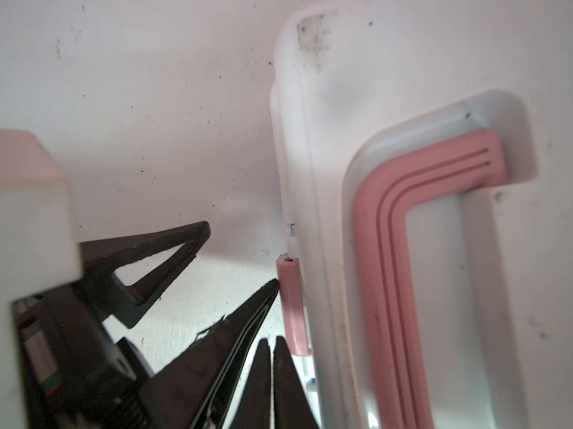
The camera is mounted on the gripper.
the pink handle seen at [377, 260] camera depth: 9 centimetres
the spot at pixel [429, 162] observed depth: 9 centimetres
camera-to-spot at pixel [416, 130] distance: 9 centimetres
the spot at pixel [70, 306] z-depth: 9 centimetres
farther from camera (the spot at pixel [391, 153] vs the spot at pixel [111, 280]): the spot at pixel [111, 280]
the spot at pixel [382, 182] depth (from camera): 9 centimetres
camera depth of the spot at pixel [509, 309]: 8 centimetres
